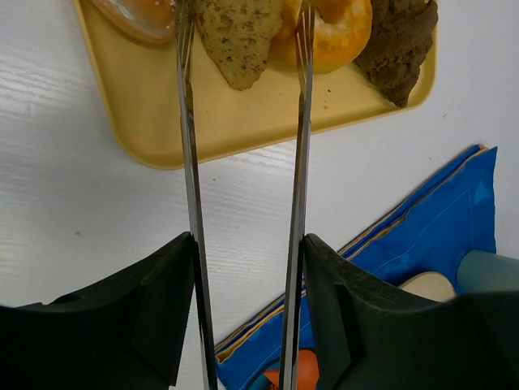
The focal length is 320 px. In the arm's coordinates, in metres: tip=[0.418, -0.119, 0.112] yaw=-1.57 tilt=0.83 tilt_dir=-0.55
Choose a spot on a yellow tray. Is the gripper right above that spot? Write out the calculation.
Yellow tray: at (243, 121)
Where the gripper would land: (190, 198)
Offset right in the picture ~ 0.043 m
Offset up in the picture ~ 0.054 m
Picture right, in the arm's axes = (cos(yaw), sin(yaw)) = (cos(-1.57), sin(-1.57)) = (0.001, -1.000)
Picture up, in the arm's axes = (-sin(yaw), cos(yaw)) = (1.000, 0.001)
Move = offset right * picture right + offset up * picture up = 0.043 * (0.001, -1.000) + 0.054 * (1.000, 0.001) = (0.054, -0.043) m
Target = tip + move = (0.418, -0.119) + (0.054, -0.043) = (0.472, -0.162) m
Length of the move = sqrt(0.054**2 + (-0.043)**2) = 0.069 m
Lined up (within 0.02 m)? 0.069 >= 0.02, so no
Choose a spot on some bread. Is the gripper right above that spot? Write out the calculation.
Bread: at (239, 36)
Where the gripper would land: (190, 198)
Offset right in the picture ~ 0.028 m
Offset up in the picture ~ 0.105 m
Picture right, in the arm's axes = (cos(yaw), sin(yaw)) = (cos(-1.57), sin(-1.57)) = (0.001, -1.000)
Picture up, in the arm's axes = (-sin(yaw), cos(yaw)) = (1.000, 0.001)
Move = offset right * picture right + offset up * picture up = 0.028 * (0.001, -1.000) + 0.105 * (1.000, 0.001) = (0.105, -0.028) m
Target = tip + move = (0.418, -0.119) + (0.105, -0.028) = (0.523, -0.147) m
Length of the move = sqrt(0.105**2 + (-0.028)**2) = 0.109 m
Lined up (within 0.02 m)? 0.109 >= 0.02, so no
